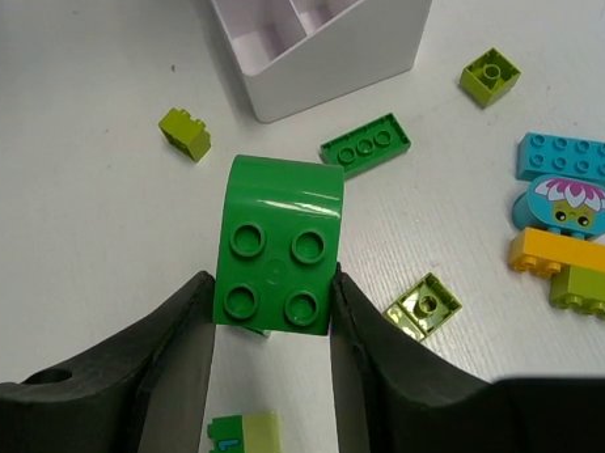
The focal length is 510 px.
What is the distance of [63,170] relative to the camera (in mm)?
424

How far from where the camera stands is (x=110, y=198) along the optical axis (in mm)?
413

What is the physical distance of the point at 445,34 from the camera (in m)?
0.44

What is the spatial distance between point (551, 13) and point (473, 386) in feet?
1.53

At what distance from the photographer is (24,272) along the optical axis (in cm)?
39.6

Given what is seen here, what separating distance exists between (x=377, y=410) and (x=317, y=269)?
0.225 ft

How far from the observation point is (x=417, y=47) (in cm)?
40.5

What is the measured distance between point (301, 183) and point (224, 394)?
0.26 meters

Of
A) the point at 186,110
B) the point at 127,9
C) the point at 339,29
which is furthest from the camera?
the point at 127,9

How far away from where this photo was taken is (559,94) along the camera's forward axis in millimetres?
418

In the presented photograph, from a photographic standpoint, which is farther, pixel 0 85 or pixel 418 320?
pixel 0 85

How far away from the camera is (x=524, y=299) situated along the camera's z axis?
1.205 ft

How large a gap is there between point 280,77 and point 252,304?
0.27 meters

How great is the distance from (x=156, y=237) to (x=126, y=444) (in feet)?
1.13

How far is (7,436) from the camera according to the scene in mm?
45

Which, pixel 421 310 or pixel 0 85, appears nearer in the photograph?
pixel 421 310

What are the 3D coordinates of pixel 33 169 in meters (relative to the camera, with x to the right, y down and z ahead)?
(-0.227, -0.048, 0.426)

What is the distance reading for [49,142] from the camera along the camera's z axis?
434mm

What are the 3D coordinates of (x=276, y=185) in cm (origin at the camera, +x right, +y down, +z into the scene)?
(-0.7, -1.1, 13.8)

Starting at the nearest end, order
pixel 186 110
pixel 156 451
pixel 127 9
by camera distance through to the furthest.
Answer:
pixel 156 451 < pixel 186 110 < pixel 127 9

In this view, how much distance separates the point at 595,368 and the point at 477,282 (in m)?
0.10

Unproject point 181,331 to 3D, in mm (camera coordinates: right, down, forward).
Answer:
(-23, 20, 98)
